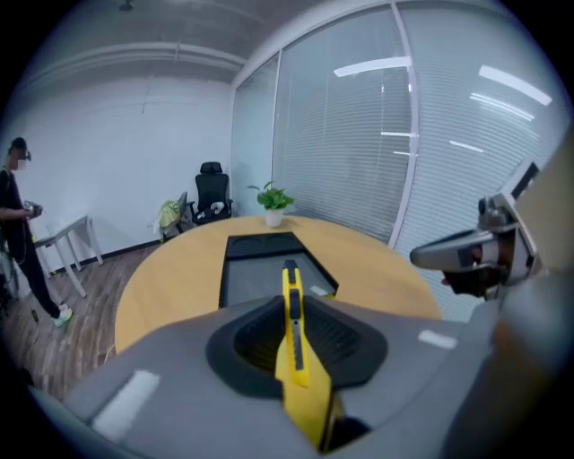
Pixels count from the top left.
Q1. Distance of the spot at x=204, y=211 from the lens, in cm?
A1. Close to 169.6 centimeters.

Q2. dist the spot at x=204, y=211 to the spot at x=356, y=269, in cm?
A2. It comes to 194.7 centimeters.

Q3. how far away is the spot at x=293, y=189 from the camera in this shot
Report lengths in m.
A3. Approximately 1.093 meters.

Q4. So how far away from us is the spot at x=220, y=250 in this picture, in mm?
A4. Roughly 445 millimeters.

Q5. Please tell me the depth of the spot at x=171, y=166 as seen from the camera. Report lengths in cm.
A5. Roughly 149.7 centimeters from the viewpoint.

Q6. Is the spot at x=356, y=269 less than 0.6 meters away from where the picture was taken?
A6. yep

